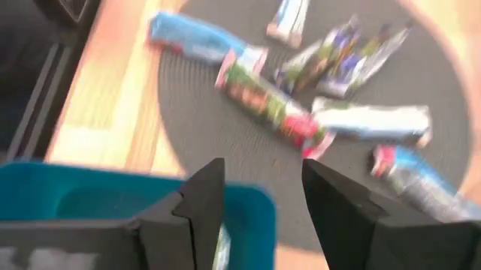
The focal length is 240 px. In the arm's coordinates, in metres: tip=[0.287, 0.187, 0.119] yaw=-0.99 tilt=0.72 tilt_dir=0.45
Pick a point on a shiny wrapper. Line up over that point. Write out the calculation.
Shiny wrapper: pixel (273, 108)
Spot straight below the gripper: (239, 196)
Gap right in the image ≈ 0.034 m
Gap up in the image ≈ 0.084 m
Image right, in the arm's axes = (cos(yaw), sin(yaw)) = (cos(-0.99), sin(-0.99)) = (0.549, -0.836)
Image up, in the arm's axes = (-sin(yaw), cos(yaw)) = (0.836, 0.549)
Move = gap right × image right + gap up × image up = 0.034 × (0.549, -0.836) + 0.084 × (0.836, 0.549) = (0.089, 0.018) m
Target = tip + move = (0.287, 0.187) + (0.089, 0.018) = (0.376, 0.205) m
Length of the move = √(0.089² + 0.018²) = 0.091 m
Lined up before the move (within 0.02 m)? 0.091 ≥ 0.02, so no
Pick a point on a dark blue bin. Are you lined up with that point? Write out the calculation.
Dark blue bin: pixel (49, 192)
Spot straight below the gripper: (239, 196)
Gap right in the image ≈ -0.155 m
Gap up in the image ≈ 0.002 m
Image right, in the arm's axes = (cos(yaw), sin(yaw)) = (cos(-0.99), sin(-0.99)) = (0.549, -0.836)
Image up, in the arm's axes = (-sin(yaw), cos(yaw)) = (0.836, 0.549)
Move = gap right × image right + gap up × image up = -0.155 × (0.549, -0.836) + 0.002 × (0.836, 0.549) = (-0.083, 0.131) m
Target = tip + move = (0.287, 0.187) + (-0.083, 0.131) = (0.204, 0.318) m
Length of the move = √((-0.083)² + 0.131²) = 0.155 m
Lined up (within 0.02 m)? 0.155 ≥ 0.02, so no
